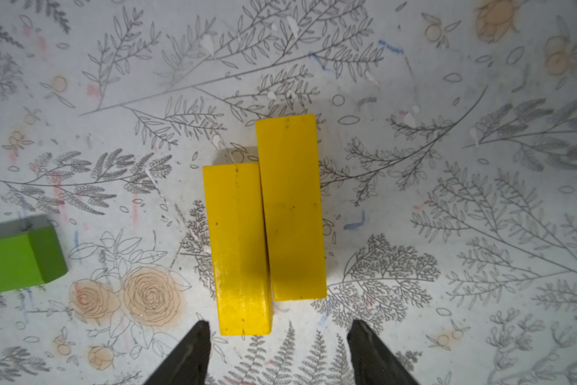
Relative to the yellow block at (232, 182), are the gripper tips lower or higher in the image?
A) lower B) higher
A) lower
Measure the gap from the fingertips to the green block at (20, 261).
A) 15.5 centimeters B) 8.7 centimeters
A) 15.5 centimeters
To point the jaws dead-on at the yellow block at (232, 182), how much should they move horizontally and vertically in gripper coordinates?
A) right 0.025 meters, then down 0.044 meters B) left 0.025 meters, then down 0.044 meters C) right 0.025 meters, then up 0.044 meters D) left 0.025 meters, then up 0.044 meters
D) left 0.025 meters, then up 0.044 meters
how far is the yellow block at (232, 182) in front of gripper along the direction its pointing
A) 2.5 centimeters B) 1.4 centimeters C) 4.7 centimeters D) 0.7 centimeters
C) 4.7 centimeters
